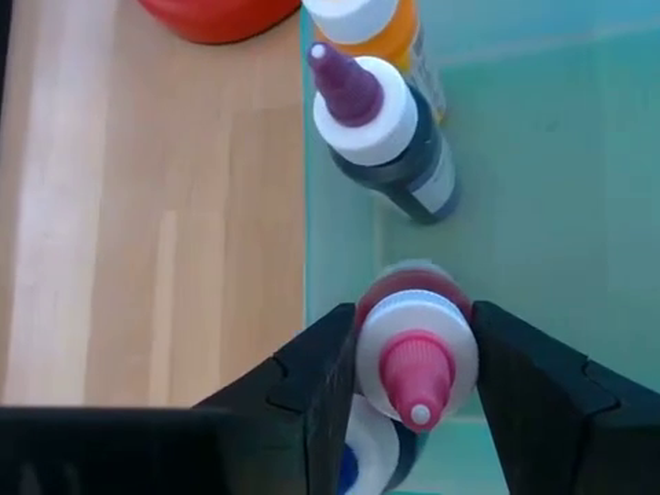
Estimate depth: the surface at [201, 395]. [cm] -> 23.8 centimeters
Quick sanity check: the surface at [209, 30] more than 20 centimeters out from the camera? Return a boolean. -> true
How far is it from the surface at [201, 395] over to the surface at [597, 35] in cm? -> 25.9 centimeters
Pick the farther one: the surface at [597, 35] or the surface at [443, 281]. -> the surface at [597, 35]
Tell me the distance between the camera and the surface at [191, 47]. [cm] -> 27.7 centimeters
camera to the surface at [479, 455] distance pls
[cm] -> 18.2 centimeters
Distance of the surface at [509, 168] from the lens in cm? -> 19.5 centimeters
